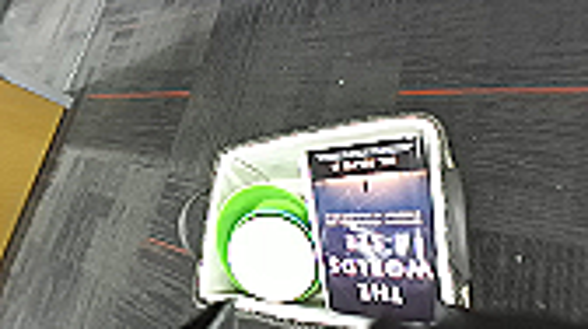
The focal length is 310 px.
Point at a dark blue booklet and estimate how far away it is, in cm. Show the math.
Location: (369, 197)
Opposite edges: (315, 238), (430, 228)
Apparent size = √((430 - 315)² + (238 - 228)²) = 115 px
Actual size ≈ 15.8 cm
Depth = focal length · actual size / apparent size = 310 · 15.8 / 115 = 42.6 cm
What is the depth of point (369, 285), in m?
0.42
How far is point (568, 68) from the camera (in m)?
0.50
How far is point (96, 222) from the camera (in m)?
0.98
